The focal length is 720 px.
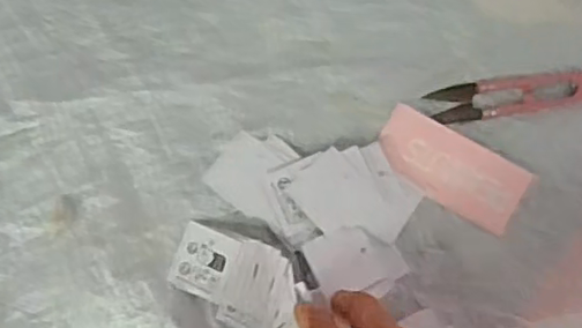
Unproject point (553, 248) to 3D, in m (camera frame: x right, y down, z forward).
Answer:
(0.158, 0.051, 0.416)

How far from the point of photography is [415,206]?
438 mm

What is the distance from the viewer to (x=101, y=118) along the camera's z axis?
1.534ft

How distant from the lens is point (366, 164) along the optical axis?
44.3 centimetres

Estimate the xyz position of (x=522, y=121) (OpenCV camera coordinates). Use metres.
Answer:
(0.144, -0.026, 0.430)

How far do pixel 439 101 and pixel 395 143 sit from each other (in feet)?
0.127

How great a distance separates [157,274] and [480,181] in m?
0.208

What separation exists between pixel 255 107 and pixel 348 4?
0.087 m

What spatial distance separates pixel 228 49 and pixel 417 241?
0.549 feet

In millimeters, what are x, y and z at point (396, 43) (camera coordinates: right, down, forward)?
(66, -75, 442)

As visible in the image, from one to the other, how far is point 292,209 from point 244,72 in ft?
0.297

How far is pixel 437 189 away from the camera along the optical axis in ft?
1.428

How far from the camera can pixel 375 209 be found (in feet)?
1.445

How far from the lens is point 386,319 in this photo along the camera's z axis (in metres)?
0.388

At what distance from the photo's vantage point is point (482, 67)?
1.435 feet

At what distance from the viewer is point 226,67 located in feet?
1.490

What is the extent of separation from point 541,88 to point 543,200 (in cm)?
7.0

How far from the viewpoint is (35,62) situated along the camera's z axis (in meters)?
0.473
